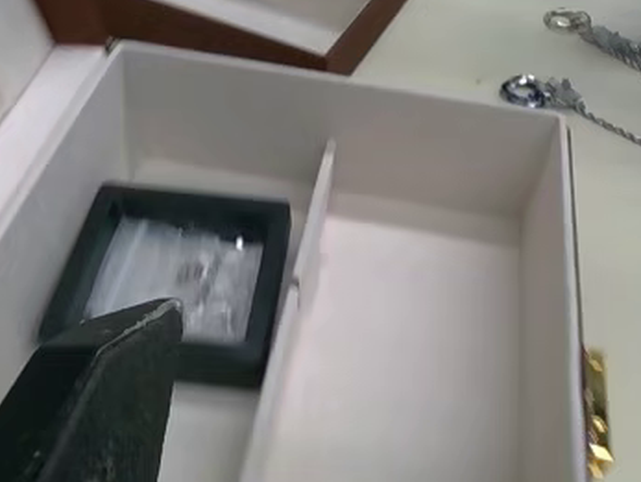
sensor-to-surface at (542, 8) distance: 40.8 centimeters
the surface at (283, 265) z distance from camera: 25.0 centimeters
depth to the surface at (82, 74): 26.4 centimeters
the surface at (545, 414) distance to camera: 19.7 centimeters
the surface at (593, 122) distance to camera: 34.1 centimeters
